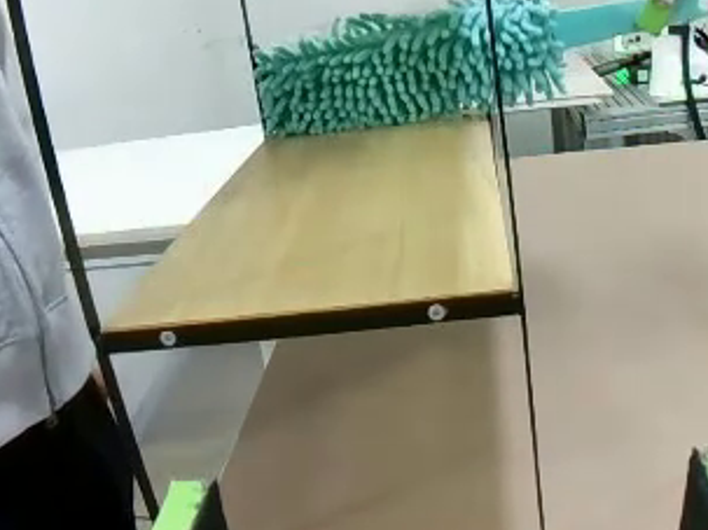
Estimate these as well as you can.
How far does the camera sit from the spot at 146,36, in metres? approximately 2.957 m
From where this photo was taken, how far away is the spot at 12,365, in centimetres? approximately 59.1 cm
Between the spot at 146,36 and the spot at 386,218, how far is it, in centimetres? approximately 271.5 cm
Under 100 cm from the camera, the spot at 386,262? yes
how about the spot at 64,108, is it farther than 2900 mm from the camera no
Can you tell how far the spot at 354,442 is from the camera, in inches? approximately 22.2 in
